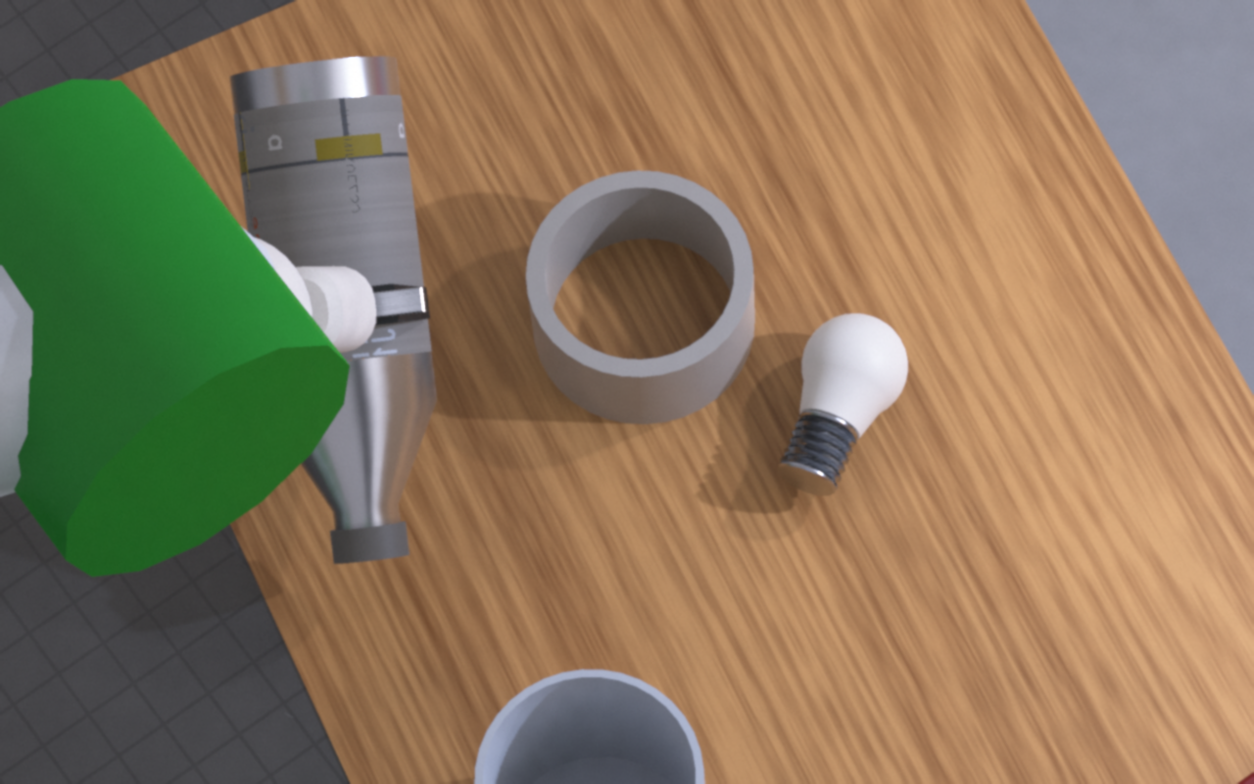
Depth to the bulb seen at (841, 397), please. (in cm) Tell me briefly.
The camera sees the bulb seen at (841, 397) at a depth of 172cm.

From where this photo was taken, how far away is the bottle seen at (361, 222)? (in cm) Tell me briefly.
From where the picture was taken, the bottle seen at (361, 222) is about 166cm away.

Distance of the bulb seen at (841, 397) relative to the bottle seen at (361, 222)? (in cm) Tell me briefly.
The distance separating the bottle seen at (361, 222) and the bulb seen at (841, 397) is roughly 21cm.

Could you work out the distance between the spot at (252, 226) and the spot at (1102, 261)? (in cm) Tell me briefly.
The distance from the spot at (252, 226) to the spot at (1102, 261) is 36cm.

Tell me if the spot at (427, 364) is nearer to the camera than 300cm. Yes or no?
Yes

Does the spot at (24, 88) lie beyond 300cm of the camera? Yes or no?
No

